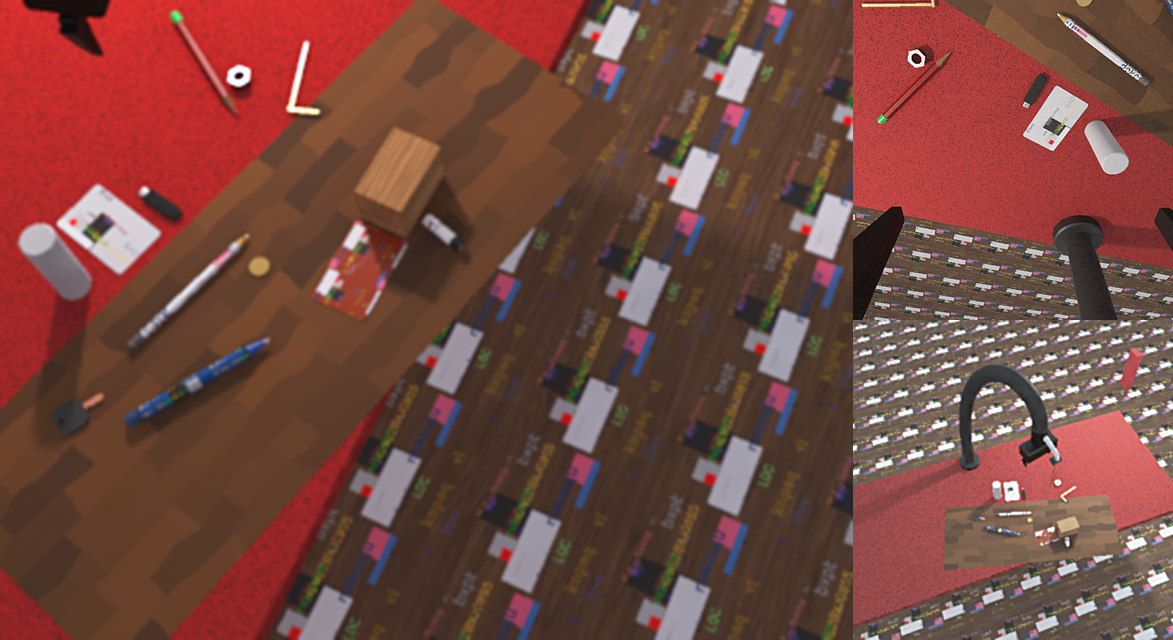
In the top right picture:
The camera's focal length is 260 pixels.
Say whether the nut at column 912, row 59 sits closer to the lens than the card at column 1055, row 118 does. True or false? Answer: true
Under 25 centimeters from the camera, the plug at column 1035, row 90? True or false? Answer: false
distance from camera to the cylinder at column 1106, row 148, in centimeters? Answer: About 30.3 centimeters.
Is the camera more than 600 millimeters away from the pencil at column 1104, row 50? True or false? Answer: false
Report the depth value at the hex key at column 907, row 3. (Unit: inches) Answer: I'd estimate 11.1 inches.
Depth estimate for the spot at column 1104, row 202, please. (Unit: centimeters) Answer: That's 44.8 centimeters.
